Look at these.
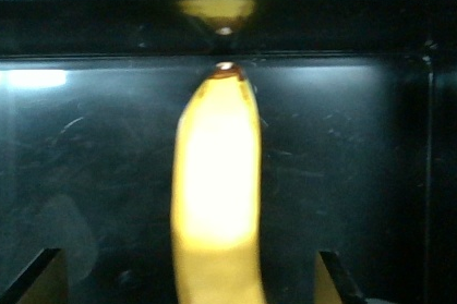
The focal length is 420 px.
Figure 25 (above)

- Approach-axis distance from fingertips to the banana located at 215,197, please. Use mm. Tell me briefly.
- Estimated 7 mm.
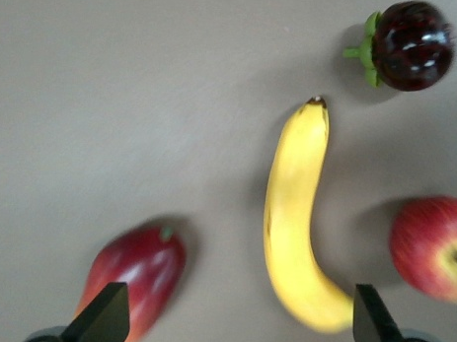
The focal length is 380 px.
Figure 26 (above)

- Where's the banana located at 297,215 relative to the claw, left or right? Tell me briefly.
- Hmm, right.
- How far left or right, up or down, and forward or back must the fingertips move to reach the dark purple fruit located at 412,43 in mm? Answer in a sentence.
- The move is 107 mm to the right, 130 mm up and 97 mm forward.
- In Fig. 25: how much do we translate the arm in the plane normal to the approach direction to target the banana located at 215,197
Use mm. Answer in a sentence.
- Slide 10 mm to the right and 29 mm up.
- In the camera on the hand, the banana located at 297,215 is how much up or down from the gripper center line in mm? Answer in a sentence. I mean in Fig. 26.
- That's 10 mm up, gripper frame.
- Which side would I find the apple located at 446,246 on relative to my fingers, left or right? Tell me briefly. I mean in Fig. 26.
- Right, I think.
